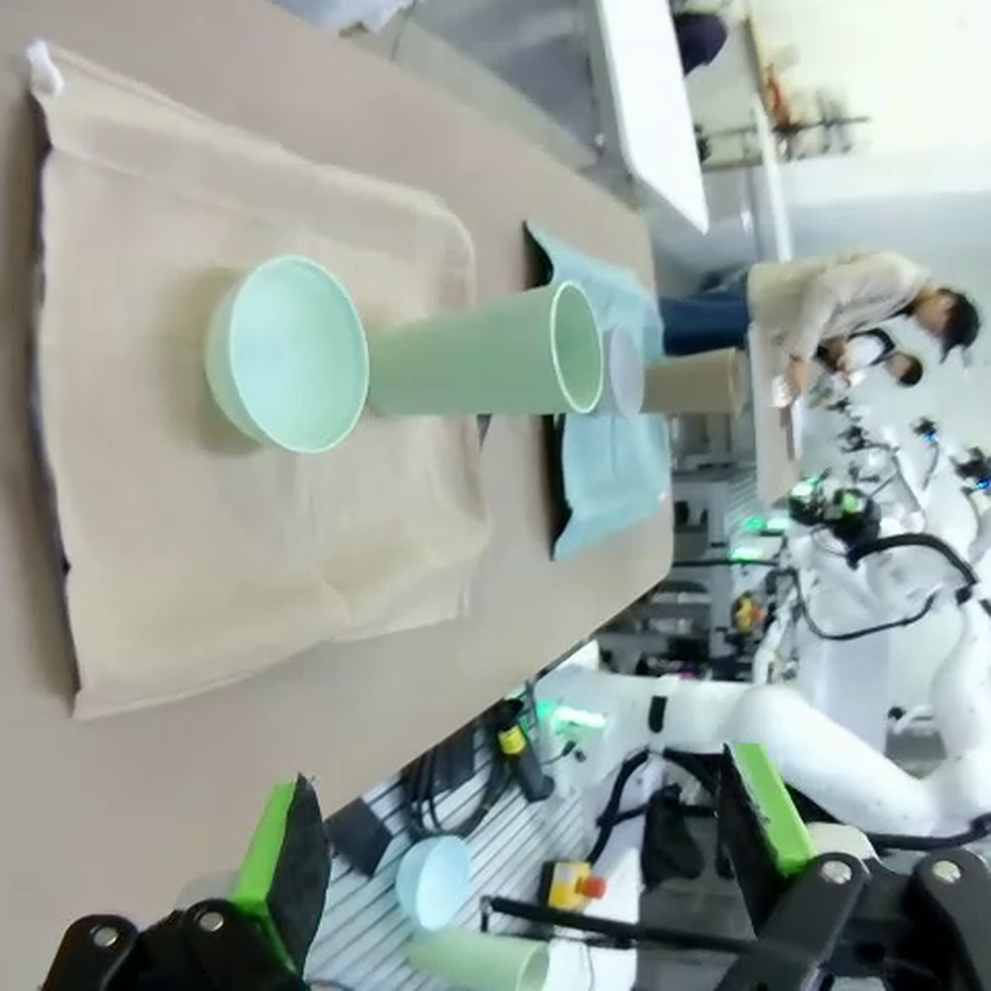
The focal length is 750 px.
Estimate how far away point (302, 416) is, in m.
0.461
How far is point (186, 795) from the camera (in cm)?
45.1
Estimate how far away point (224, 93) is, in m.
0.467
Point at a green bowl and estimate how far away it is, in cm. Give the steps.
Position in the image: (290, 356)
Opposite edges: (286, 254), (286, 449)
Apparent span = 449 - 254 = 195 px
True span ≈ 12.1 cm
Distance = focal length * true span / apparent span = 750 * 12.1 / 195 = 46.5 cm
